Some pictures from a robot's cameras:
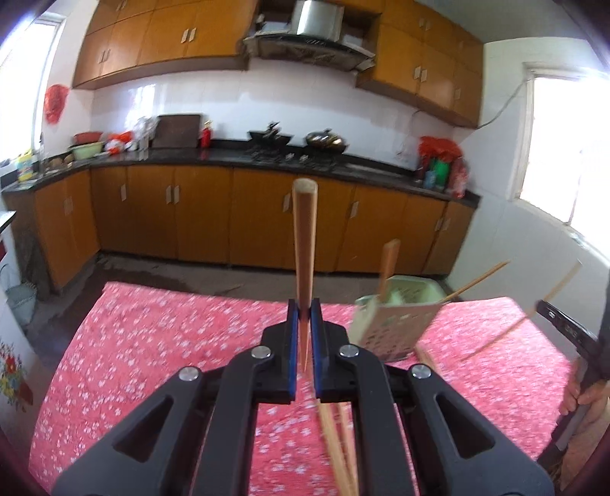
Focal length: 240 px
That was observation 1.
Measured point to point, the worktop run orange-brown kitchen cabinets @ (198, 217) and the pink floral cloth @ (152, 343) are 1.21 m apart.
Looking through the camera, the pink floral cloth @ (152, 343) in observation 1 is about 0.30 m away.
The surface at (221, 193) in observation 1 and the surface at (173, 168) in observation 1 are 0.35 m apart.
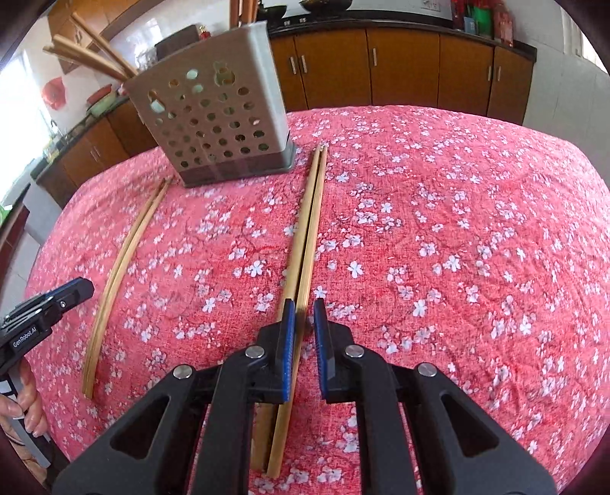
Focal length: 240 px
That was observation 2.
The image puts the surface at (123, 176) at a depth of 0.32 m.
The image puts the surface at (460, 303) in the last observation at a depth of 0.12 m.
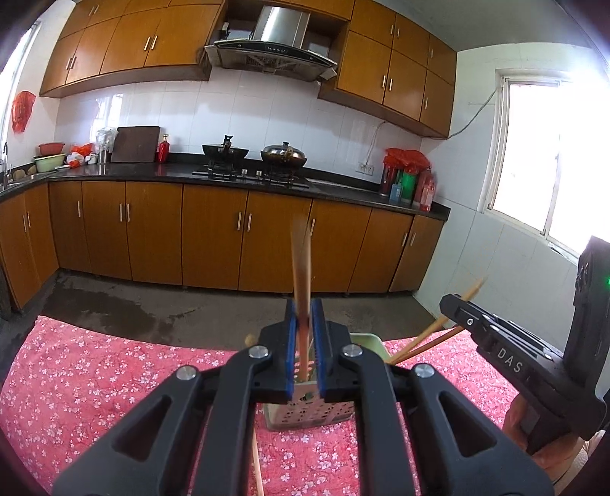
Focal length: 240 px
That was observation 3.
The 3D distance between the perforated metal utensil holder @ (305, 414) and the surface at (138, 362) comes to 0.27 m.
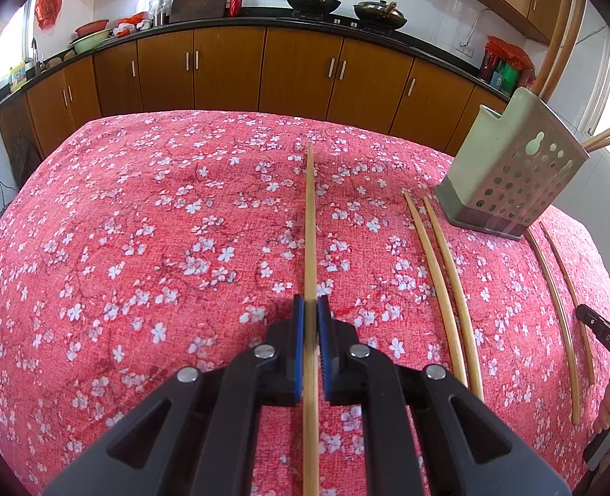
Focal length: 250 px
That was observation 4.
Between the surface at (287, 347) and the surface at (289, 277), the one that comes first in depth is the surface at (287, 347).
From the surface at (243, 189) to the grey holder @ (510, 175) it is 0.22 m.
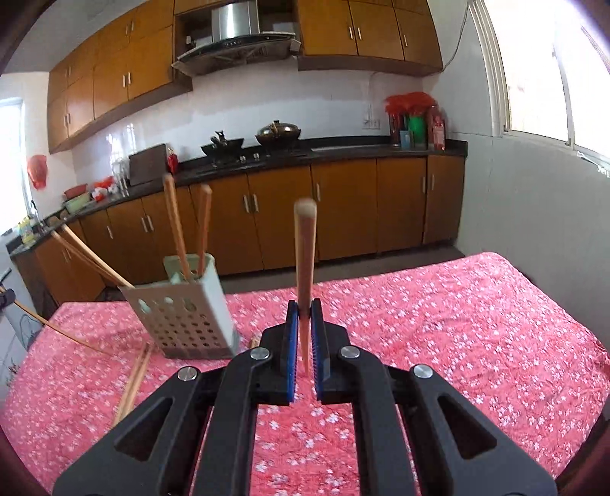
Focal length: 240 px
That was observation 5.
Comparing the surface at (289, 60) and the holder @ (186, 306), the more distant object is the surface at (289, 60).
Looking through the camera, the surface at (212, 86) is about 1.48 m away.
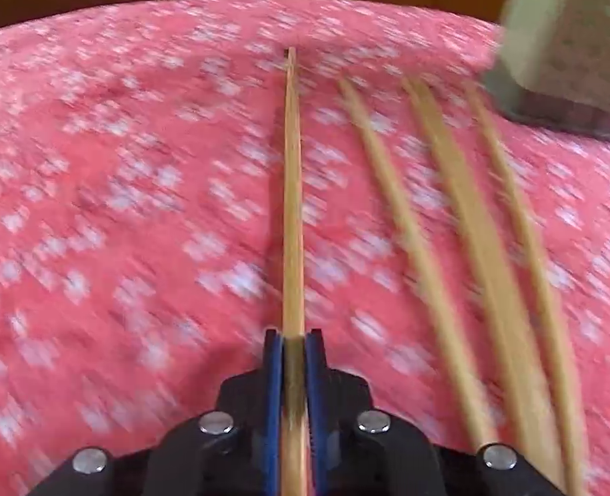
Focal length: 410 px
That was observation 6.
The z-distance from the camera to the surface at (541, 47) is 0.17 m.
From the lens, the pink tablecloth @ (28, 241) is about 0.14 m away.
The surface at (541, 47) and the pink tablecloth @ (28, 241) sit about 0.27 m from each other.
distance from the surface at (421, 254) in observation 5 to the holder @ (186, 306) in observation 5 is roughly 1.74 m
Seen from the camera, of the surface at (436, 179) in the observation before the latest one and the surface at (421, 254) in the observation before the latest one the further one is the surface at (421, 254) in the observation before the latest one.
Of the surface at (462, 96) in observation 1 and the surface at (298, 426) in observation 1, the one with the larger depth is the surface at (462, 96) in observation 1.
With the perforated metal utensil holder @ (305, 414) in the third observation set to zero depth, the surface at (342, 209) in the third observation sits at 1.19 m.
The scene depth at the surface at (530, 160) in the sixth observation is 0.19 m.
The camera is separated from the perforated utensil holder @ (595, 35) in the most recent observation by 0.16 m.
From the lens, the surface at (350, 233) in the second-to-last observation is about 1.55 m away.
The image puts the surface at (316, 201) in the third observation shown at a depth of 1.38 m.
